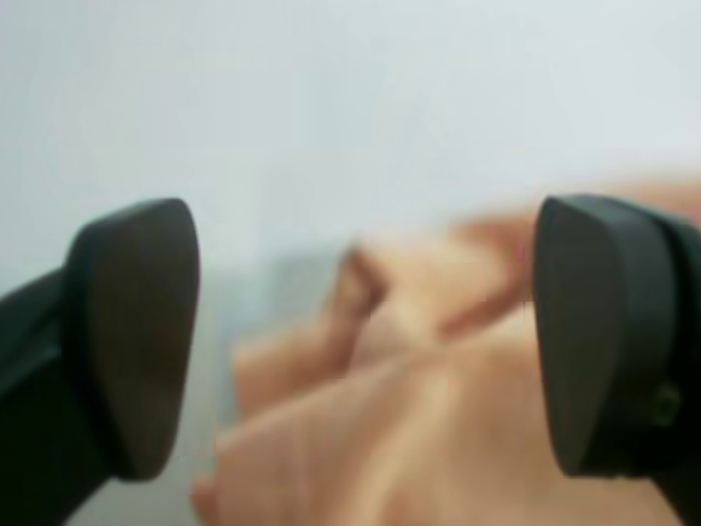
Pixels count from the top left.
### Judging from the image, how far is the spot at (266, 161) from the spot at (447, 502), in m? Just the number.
0.118

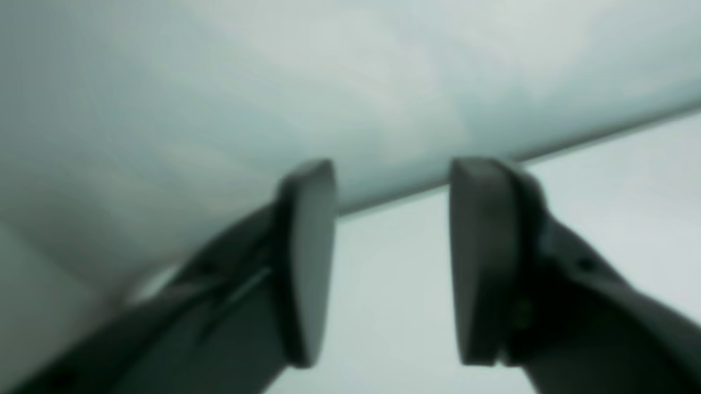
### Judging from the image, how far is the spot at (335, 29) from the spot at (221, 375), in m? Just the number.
0.463

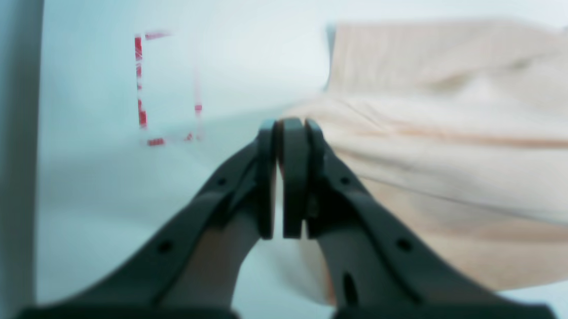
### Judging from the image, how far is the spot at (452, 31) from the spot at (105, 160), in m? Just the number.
0.486

